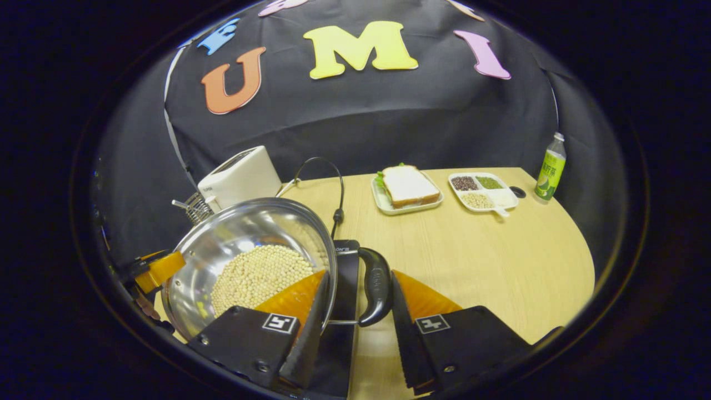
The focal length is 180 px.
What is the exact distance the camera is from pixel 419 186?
35.6cm

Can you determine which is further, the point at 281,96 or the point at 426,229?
the point at 281,96

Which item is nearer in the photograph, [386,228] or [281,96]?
[386,228]

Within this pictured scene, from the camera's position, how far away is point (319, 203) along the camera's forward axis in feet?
1.353

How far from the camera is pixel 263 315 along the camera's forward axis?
0.062m

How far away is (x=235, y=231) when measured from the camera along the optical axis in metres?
0.226

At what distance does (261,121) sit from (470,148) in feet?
2.466

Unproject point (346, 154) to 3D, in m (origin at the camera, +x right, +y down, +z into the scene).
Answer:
(-0.035, -0.194, 0.586)

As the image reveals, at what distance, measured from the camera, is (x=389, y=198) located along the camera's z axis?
359 mm

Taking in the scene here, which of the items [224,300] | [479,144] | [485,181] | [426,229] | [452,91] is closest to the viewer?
[224,300]

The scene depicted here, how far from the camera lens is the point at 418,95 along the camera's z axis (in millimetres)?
446

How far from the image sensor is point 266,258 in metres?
0.211

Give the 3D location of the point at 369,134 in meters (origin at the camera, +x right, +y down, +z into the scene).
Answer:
(0.041, -0.259, 0.540)

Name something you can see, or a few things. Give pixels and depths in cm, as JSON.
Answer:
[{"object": "beans", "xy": [261, 275], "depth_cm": 18.7}, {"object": "cooktop", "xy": [345, 277], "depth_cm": 19.4}]

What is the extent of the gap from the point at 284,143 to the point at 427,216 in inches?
20.51

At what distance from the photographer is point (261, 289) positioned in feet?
0.557

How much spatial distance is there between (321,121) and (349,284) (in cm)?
53.8

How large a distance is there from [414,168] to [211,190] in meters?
0.464
